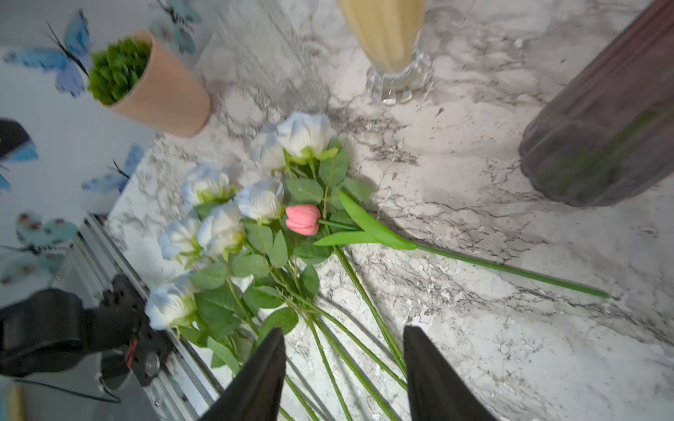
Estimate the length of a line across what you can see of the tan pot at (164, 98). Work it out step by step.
Actual size ≈ 12.4 cm
Opposite edges: (154, 129), (176, 56)
Apparent size = √((176 − 154)² + (129 − 56)²) = 76 px
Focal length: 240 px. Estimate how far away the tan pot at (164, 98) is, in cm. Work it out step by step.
Distance = focal length × actual size / apparent size = 240 × 12.4 / 76 = 39.2 cm
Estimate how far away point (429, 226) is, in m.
0.28
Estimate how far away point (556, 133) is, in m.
0.19
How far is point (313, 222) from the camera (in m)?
0.27
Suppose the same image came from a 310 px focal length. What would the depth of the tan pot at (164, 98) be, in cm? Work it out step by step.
Distance = focal length × actual size / apparent size = 310 × 12.4 / 76 = 50.6 cm
